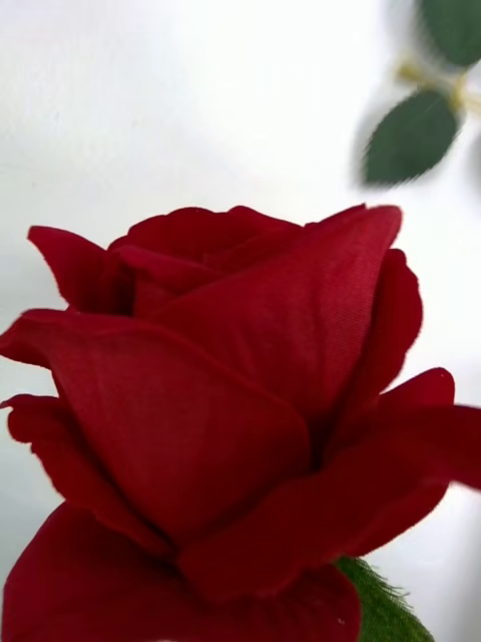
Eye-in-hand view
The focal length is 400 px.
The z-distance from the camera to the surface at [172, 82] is 6 in.
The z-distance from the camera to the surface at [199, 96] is 6 in.
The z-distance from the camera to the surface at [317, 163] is 6 in.
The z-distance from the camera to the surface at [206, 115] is 6 in.
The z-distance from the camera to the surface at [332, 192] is 6 in.
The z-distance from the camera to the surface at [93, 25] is 5 in.
